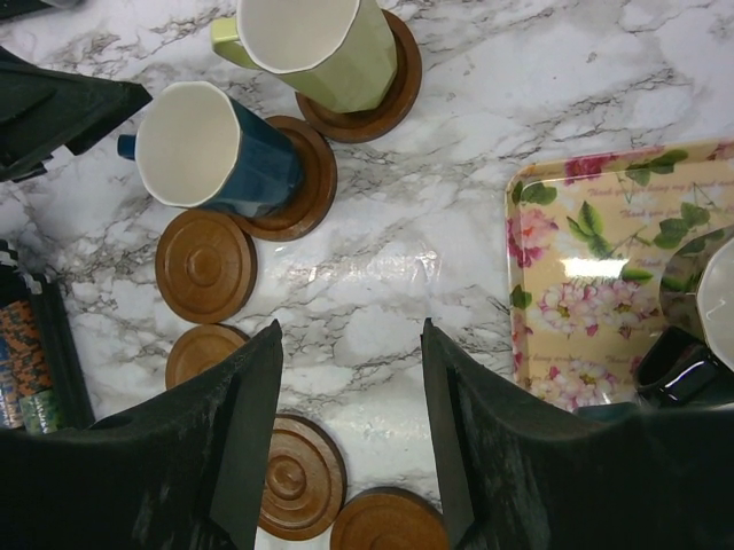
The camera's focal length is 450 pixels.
[request] In gripper-forward terms, how far away is the floral tray at <598, 224> from the tips (inches)? Leave out the unit.
[reply] 6.0
[request] What's the sideways correction so the jaws line up with the floral tray at <598, 224> (inches)? Leave out the unit. Use signs: + is left.
[reply] -6.7
[request] How far past the fingertips, in the pointing direction, is the pale yellow-green cup at <329, 48> (inches)? Leave out the unit.
[reply] 7.5
[request] What lateral correction lines the TCP up with the pale yellow-green cup at <329, 48> (inches)? Leave out the unit. Use signs: + is left.
[reply] 0.6
